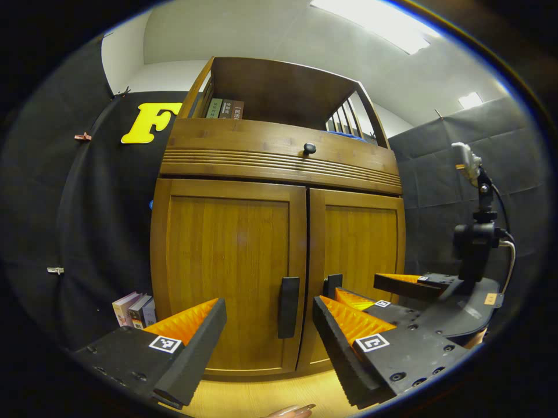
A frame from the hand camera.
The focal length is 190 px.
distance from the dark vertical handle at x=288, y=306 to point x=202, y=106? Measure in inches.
26.5in
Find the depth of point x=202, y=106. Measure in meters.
0.495m
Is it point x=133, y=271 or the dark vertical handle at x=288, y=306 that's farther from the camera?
Point x=133, y=271
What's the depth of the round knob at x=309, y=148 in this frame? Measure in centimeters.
34.7cm
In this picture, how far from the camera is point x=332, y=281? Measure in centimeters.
29.9cm
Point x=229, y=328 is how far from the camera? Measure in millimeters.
272mm
